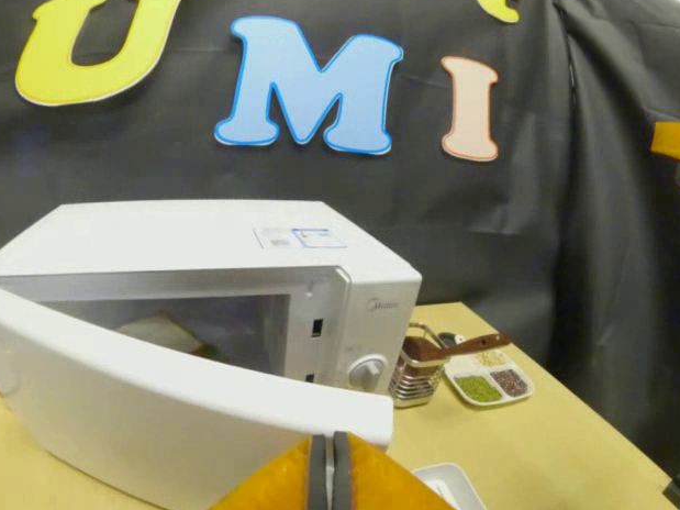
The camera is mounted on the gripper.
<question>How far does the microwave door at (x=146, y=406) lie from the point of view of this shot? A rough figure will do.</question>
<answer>14 cm</answer>
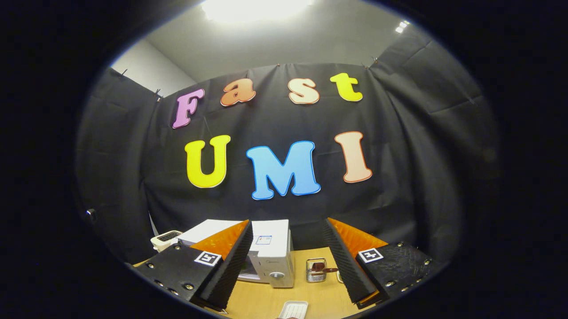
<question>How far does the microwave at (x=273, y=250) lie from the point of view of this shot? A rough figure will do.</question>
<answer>33 cm</answer>
